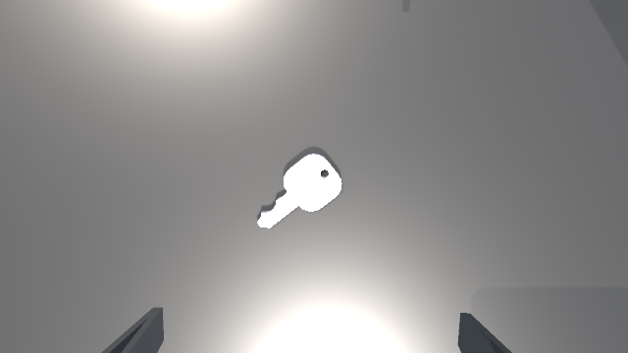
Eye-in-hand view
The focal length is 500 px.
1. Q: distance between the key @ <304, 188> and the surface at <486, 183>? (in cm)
~8.4 cm
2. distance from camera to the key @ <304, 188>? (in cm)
~22.7 cm
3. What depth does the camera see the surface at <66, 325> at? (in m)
~0.243 m
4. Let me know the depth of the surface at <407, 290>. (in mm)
~240 mm
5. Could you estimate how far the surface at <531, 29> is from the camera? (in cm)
~21.6 cm
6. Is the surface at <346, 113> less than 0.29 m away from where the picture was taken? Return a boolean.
true
